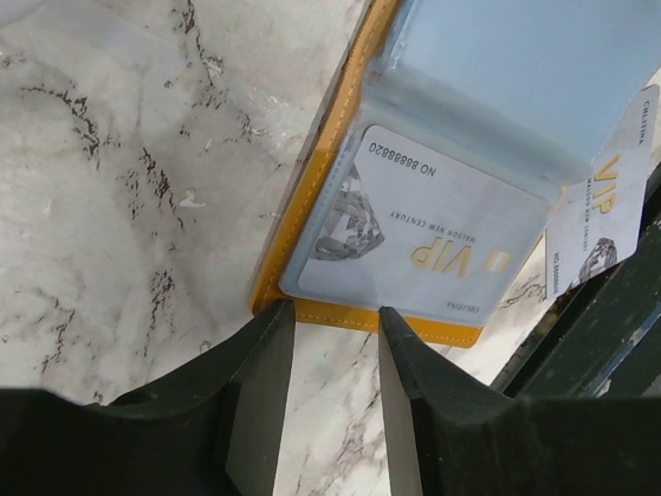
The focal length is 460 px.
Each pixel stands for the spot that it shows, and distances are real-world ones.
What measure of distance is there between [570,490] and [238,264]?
123mm

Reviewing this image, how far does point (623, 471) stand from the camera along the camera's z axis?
0.093 feet

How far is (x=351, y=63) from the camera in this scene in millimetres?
123

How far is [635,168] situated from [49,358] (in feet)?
0.74

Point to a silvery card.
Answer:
(603, 207)

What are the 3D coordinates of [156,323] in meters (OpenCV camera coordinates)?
(-0.053, 0.023, 0.143)

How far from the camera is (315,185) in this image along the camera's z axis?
0.436ft

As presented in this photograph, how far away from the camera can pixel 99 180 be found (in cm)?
11.7

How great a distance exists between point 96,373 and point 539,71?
0.16m

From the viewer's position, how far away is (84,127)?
11.0 cm

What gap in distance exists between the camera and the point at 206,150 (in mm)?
123

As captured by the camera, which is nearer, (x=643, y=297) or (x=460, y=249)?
(x=460, y=249)

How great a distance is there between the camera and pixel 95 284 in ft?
0.43

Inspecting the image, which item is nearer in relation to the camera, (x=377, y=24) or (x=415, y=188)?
(x=377, y=24)

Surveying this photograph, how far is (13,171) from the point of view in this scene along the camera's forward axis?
4.32 inches

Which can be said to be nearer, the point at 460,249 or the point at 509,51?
the point at 509,51

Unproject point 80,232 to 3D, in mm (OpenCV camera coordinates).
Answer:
(-64, -4, 122)

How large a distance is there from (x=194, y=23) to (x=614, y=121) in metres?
0.14
